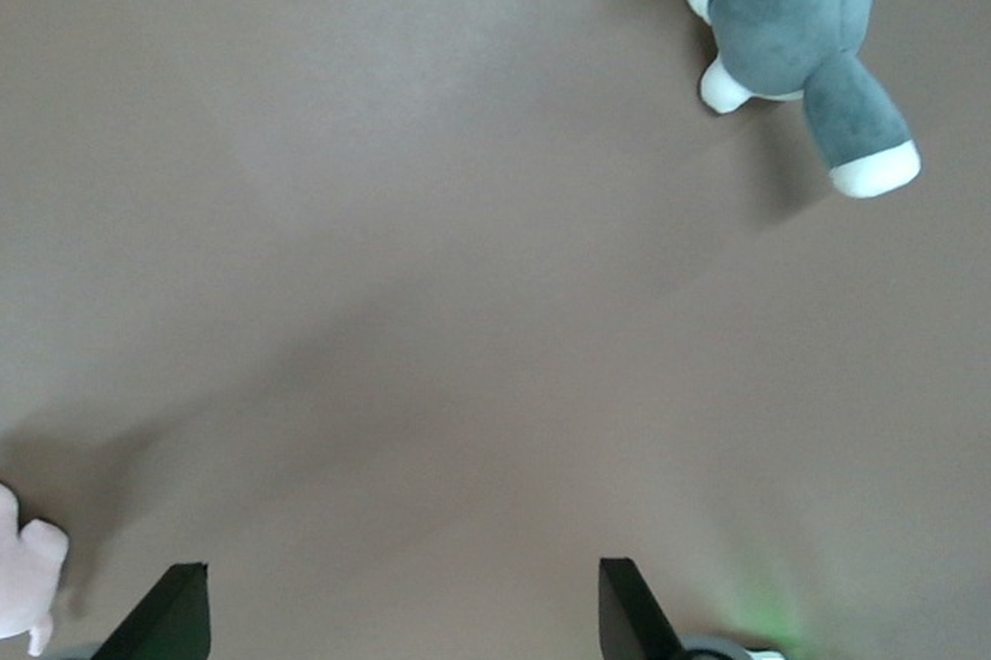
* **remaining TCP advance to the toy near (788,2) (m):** 0.28
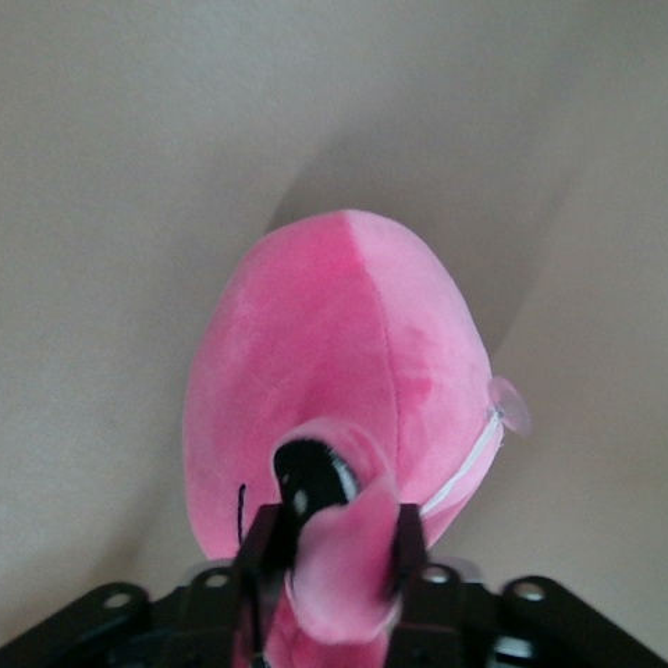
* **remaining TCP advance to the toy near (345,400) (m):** 0.02
